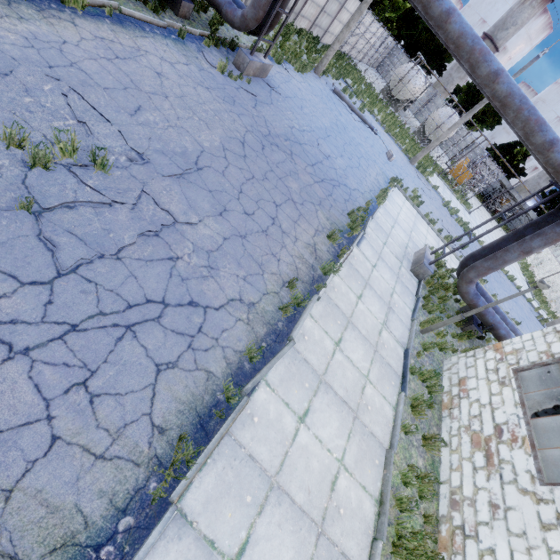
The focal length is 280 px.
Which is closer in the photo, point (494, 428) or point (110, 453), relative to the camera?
point (110, 453)

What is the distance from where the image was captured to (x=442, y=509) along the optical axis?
5.71 meters

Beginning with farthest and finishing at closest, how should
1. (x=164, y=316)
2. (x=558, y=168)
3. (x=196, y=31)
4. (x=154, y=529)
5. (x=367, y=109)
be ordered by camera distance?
1. (x=367, y=109)
2. (x=196, y=31)
3. (x=558, y=168)
4. (x=164, y=316)
5. (x=154, y=529)

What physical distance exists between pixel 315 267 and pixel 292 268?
88 centimetres

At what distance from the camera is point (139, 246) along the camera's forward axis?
15.0 ft

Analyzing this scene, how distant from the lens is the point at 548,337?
708 cm

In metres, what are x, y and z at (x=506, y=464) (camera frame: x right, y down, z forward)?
(4.39, 3.58, 5.54)

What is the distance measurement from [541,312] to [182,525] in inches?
1296

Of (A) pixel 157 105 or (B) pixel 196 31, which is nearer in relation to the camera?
(A) pixel 157 105

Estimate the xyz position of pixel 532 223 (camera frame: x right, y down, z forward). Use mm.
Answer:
(8599, -1919, 9692)

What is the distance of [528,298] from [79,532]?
30749mm

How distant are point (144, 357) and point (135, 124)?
4.82 meters

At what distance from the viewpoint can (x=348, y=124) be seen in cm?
1667

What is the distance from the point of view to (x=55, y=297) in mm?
3531

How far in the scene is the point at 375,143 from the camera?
1838 centimetres

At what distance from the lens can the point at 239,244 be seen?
19.7ft

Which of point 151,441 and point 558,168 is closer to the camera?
point 151,441

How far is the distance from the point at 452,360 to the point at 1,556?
999cm

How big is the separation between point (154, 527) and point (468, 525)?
5542 millimetres

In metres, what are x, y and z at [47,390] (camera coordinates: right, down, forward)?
(-2.51, 1.20, 3.07)

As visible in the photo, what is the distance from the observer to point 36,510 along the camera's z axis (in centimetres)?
262

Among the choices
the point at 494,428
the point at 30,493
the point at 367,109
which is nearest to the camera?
the point at 30,493

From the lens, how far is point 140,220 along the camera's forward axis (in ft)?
15.4
